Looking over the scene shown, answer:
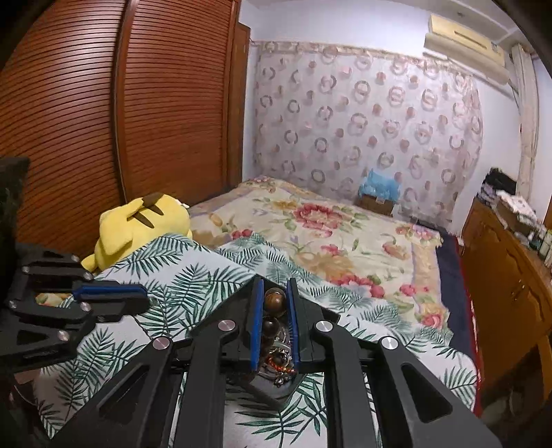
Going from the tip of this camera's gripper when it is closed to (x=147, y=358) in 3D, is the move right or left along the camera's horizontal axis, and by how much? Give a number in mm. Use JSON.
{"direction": "left", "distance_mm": 46}

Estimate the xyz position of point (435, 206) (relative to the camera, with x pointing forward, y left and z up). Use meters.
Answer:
(1.566, -1.501, 0.241)

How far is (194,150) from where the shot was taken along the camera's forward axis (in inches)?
41.81

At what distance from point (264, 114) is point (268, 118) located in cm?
6.6

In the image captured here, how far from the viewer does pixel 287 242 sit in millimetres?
940

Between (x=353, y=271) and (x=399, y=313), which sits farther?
(x=353, y=271)

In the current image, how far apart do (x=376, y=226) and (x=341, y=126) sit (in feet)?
3.703

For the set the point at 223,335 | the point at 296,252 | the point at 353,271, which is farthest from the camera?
the point at 296,252

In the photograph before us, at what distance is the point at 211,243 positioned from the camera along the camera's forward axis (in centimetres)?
85.5

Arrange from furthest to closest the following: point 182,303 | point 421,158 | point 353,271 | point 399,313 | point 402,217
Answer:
point 402,217
point 421,158
point 353,271
point 399,313
point 182,303

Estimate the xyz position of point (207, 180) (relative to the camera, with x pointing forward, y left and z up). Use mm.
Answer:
(1240, 414, 323)

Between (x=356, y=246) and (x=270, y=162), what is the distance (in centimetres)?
158.6

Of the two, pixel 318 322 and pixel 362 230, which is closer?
pixel 318 322

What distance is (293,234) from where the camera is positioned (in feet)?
3.300

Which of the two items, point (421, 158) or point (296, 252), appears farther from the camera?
point (421, 158)

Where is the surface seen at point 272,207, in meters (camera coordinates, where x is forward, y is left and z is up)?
(1.214, 0.013, 0.144)

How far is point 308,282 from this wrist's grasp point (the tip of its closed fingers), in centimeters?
61.6

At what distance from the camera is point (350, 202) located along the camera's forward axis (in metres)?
2.018

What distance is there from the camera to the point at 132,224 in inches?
23.48

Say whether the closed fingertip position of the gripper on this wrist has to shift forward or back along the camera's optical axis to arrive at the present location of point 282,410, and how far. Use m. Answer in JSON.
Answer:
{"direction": "forward", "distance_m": 0.046}

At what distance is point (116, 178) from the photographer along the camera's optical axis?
2.344ft

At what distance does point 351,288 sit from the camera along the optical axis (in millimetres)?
706

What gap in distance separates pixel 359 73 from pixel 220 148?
1.437 m

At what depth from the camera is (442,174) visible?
1.426m

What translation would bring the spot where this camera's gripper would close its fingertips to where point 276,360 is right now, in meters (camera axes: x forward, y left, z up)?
(0.078, -0.001, -0.108)

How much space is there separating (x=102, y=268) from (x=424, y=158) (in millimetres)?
2265

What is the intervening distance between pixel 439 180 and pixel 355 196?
2.870 ft
